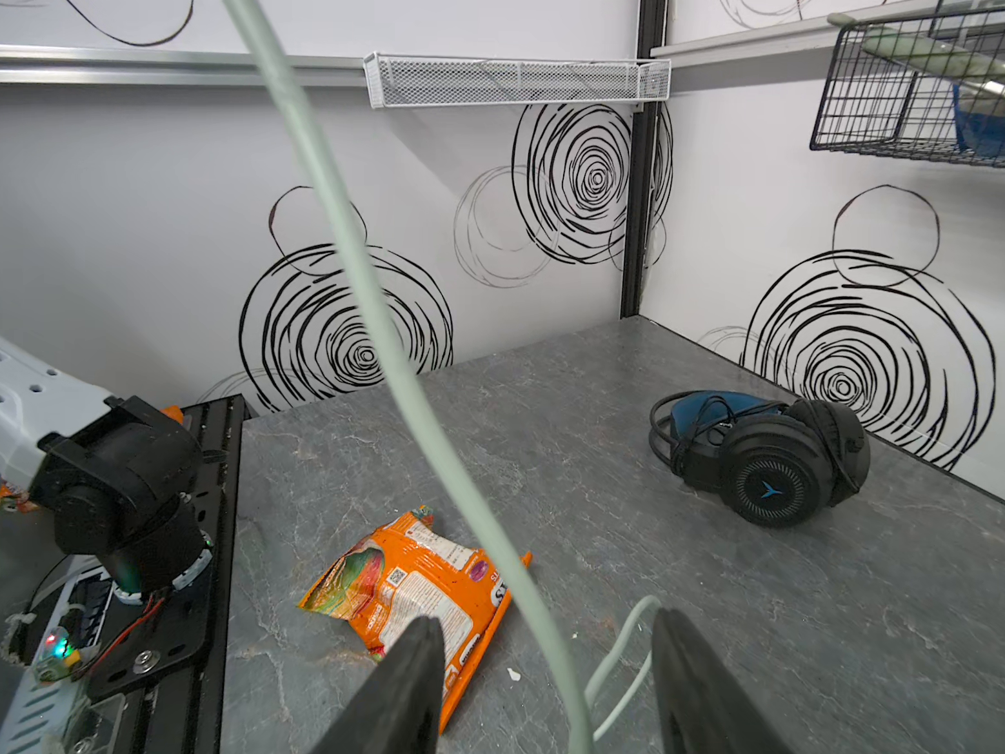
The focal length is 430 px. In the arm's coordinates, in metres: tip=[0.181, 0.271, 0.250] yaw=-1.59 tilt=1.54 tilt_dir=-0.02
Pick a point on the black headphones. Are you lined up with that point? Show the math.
Black headphones: pixel (781, 458)
Spot straight below the gripper: below the picture
Offset right in the picture ≈ 0.215 m
Offset up in the picture ≈ 0.251 m
Picture right, in the arm's axes = (cos(yaw), sin(yaw)) = (cos(-1.59), sin(-1.59)) = (-0.019, -1.000)
Picture up, in the arm's axes = (-sin(yaw), cos(yaw)) = (1.000, -0.019)
Move = offset right * picture right + offset up * picture up = 0.215 * (-0.019, -1.000) + 0.251 * (1.000, -0.019) = (0.247, -0.220) m
Target = tip + move = (0.181, 0.271) + (0.247, -0.220) = (0.428, 0.051) m
Length of the move = sqrt(0.247^2 + (-0.220)^2) = 0.331 m
Lined up (within 0.02 m)? 0.331 >= 0.02, so no
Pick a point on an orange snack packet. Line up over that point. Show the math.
Orange snack packet: pixel (407, 573)
Spot straight below the gripper: below the picture
Offset right in the picture ≈ -0.103 m
Offset up in the picture ≈ 0.172 m
Picture right, in the arm's axes = (cos(yaw), sin(yaw)) = (cos(-1.59), sin(-1.59)) = (-0.019, -1.000)
Picture up, in the arm's axes = (-sin(yaw), cos(yaw)) = (1.000, -0.019)
Move = offset right * picture right + offset up * picture up = -0.103 * (-0.019, -1.000) + 0.172 * (1.000, -0.019) = (0.174, 0.100) m
Target = tip + move = (0.181, 0.271) + (0.174, 0.100) = (0.355, 0.371) m
Length of the move = sqrt(0.174^2 + 0.100^2) = 0.201 m
Already lined up (within 0.02 m)? 0.201 >= 0.02, so no
